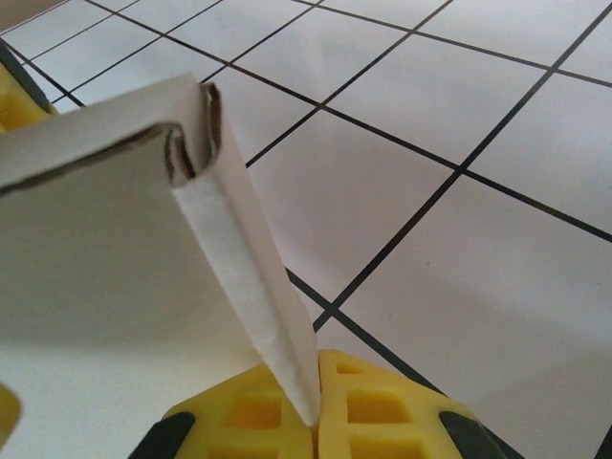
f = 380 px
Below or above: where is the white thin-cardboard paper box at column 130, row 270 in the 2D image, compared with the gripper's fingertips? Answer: above
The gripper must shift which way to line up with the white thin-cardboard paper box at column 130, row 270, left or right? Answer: left
